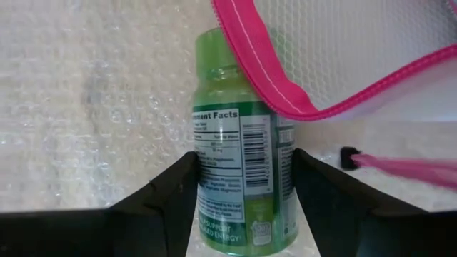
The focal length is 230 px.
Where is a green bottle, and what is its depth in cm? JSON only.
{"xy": [243, 164], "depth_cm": 9.1}
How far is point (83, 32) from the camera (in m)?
0.138
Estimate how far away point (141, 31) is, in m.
0.135
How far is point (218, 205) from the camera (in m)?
0.094
